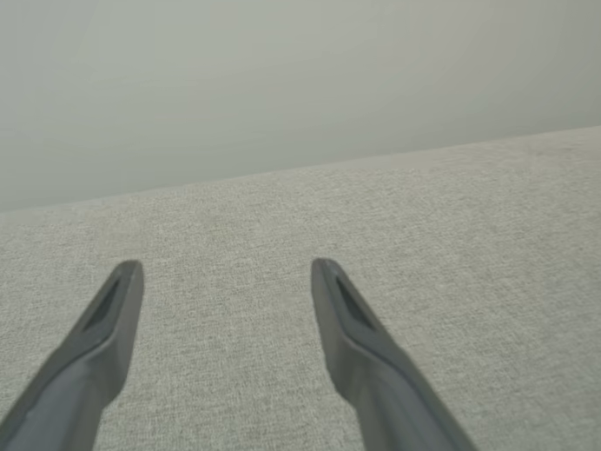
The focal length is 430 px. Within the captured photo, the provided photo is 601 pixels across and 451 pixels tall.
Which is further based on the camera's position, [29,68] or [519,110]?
[519,110]

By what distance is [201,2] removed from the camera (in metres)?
0.49

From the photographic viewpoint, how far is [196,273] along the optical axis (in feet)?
0.81

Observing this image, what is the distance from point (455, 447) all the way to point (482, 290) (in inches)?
7.47

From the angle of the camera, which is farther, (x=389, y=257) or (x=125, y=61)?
(x=125, y=61)

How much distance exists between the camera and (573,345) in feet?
0.70

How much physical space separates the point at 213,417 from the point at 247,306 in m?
0.07

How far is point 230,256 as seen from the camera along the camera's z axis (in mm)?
262

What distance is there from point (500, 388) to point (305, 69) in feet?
1.56

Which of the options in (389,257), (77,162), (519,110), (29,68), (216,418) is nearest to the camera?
(216,418)

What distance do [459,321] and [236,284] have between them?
0.373 feet

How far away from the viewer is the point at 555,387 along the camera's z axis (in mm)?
194

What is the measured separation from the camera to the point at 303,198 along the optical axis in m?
0.33

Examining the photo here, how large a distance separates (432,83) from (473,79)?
0.06 metres

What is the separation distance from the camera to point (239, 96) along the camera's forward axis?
567 millimetres

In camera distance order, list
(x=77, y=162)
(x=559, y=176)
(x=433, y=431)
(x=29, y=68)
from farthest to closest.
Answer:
(x=77, y=162), (x=29, y=68), (x=559, y=176), (x=433, y=431)

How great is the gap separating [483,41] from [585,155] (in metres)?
0.28

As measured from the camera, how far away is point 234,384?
18.5 cm

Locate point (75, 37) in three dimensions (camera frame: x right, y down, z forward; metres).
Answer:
(-0.267, -0.228, 0.471)

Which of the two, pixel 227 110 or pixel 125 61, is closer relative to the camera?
pixel 125 61

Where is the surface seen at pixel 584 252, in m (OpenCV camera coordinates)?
(0.158, 0.016, 0.272)

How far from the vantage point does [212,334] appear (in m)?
0.21

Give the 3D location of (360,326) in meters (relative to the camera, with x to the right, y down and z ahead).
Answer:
(0.012, 0.020, 0.088)
